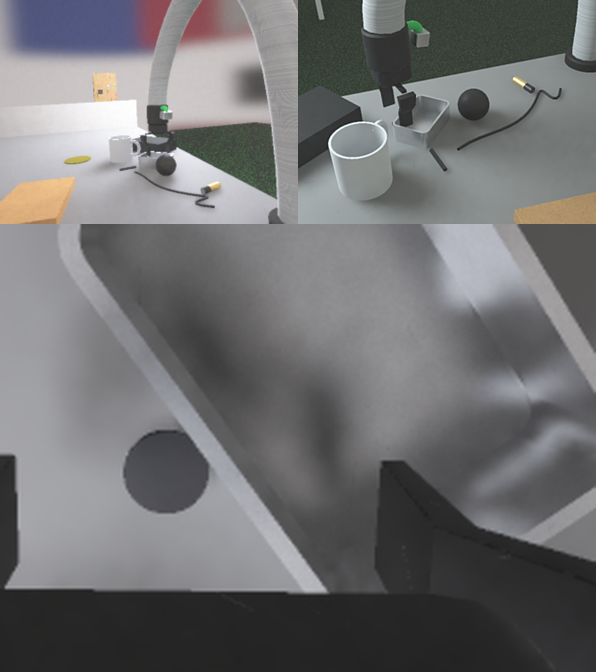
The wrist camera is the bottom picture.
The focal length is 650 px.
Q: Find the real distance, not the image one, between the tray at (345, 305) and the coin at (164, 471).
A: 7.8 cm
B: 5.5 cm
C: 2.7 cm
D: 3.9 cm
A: B
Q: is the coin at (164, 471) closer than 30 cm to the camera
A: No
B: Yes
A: B
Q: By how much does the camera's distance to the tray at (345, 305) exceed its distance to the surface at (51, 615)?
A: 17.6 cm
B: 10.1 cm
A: B
